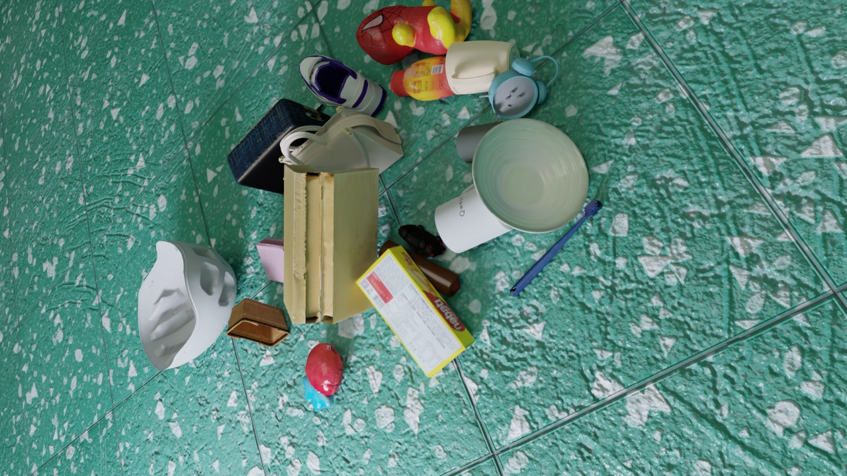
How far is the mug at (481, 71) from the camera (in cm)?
97.7
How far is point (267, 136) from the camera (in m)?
1.167
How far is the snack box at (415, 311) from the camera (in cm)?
97.7
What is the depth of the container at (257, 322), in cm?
120.5
